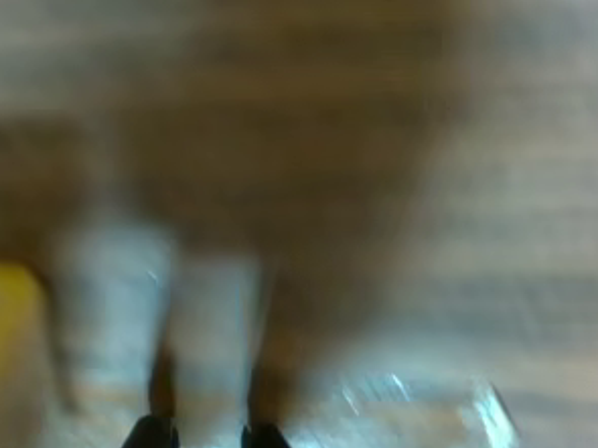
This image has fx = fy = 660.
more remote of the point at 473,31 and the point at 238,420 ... point at 238,420
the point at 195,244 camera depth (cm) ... 8.1
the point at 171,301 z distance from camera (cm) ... 8.6
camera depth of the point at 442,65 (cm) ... 7.0
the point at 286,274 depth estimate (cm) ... 8.4
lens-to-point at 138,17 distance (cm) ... 6.7
